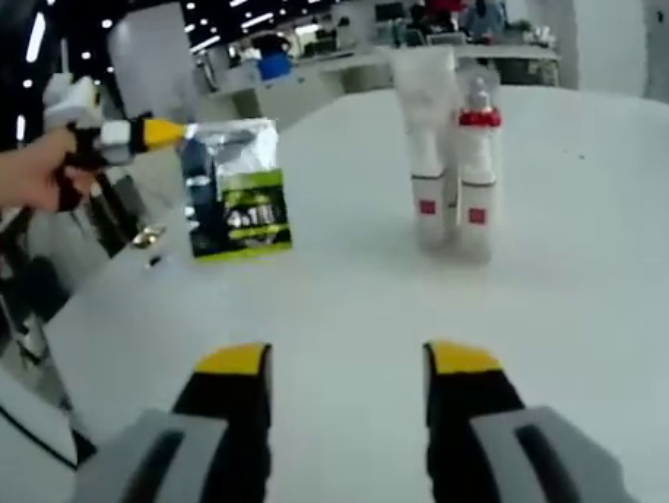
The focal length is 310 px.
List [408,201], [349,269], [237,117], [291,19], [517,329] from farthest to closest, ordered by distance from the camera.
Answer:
[291,19] → [237,117] → [408,201] → [349,269] → [517,329]

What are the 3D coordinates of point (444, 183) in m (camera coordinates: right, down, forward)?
(0.096, -0.058, 0.249)

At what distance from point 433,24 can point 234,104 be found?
2788mm

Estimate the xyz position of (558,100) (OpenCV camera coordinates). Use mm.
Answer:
(606, -386, 583)

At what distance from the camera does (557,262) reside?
0.228m

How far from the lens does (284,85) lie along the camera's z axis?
2570mm

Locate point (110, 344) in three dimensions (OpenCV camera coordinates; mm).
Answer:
(-265, 120, 281)

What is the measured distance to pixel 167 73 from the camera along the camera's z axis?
3310mm

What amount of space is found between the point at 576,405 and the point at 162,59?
4886 mm

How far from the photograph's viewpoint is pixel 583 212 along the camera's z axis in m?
0.261

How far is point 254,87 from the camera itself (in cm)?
271.1

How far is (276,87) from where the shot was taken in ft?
8.562

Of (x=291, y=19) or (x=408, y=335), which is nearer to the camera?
(x=408, y=335)

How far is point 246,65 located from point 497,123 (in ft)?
11.299

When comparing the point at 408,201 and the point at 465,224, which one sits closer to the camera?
the point at 465,224

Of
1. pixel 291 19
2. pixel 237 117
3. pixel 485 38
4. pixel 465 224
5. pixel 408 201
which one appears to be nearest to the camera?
pixel 465 224

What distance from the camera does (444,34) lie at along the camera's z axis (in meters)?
2.543

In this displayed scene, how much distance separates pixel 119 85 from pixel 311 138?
4723 mm

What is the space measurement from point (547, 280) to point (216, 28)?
588.2 centimetres

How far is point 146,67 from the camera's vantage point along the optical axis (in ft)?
10.025

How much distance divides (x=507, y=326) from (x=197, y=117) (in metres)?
3.905

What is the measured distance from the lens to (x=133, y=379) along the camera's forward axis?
0.777 ft

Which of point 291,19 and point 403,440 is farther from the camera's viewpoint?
point 291,19
